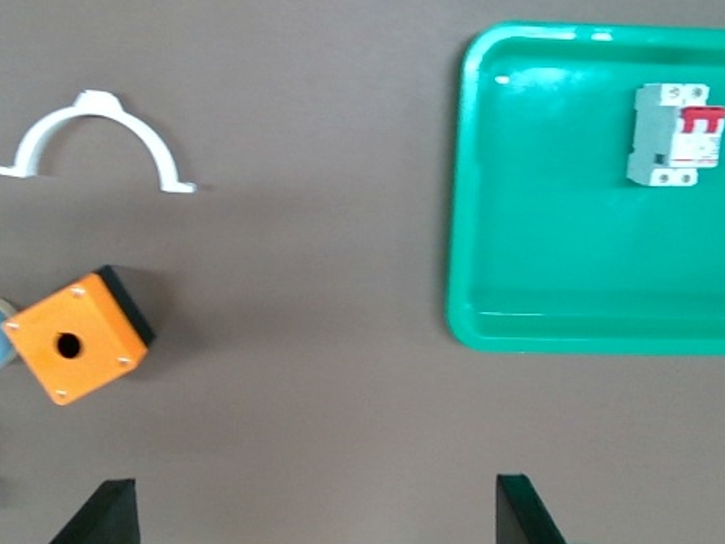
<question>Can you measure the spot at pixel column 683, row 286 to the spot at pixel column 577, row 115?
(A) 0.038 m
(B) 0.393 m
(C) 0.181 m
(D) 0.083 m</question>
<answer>C</answer>
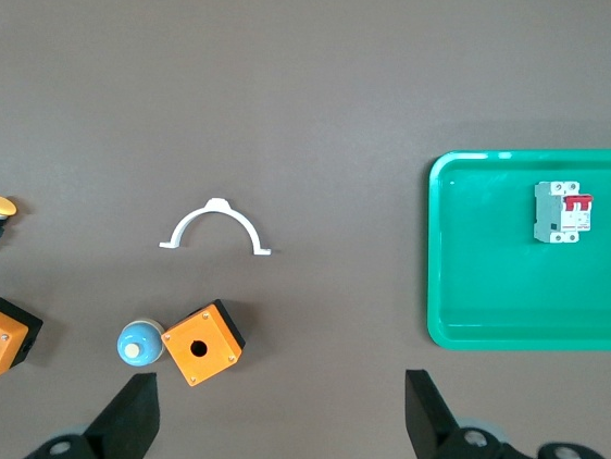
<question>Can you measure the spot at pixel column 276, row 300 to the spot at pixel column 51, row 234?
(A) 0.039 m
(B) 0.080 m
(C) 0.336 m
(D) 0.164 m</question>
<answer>C</answer>
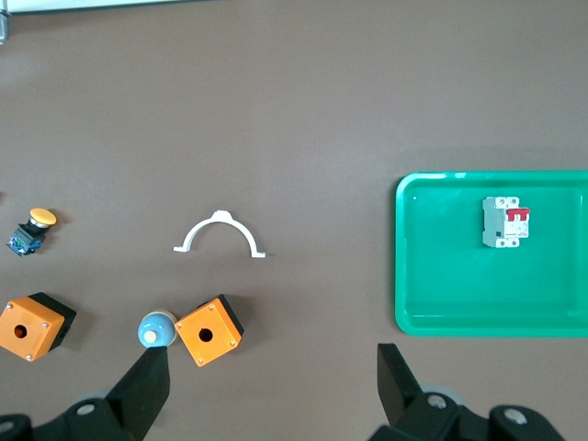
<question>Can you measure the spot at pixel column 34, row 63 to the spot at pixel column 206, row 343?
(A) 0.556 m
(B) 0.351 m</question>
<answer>A</answer>
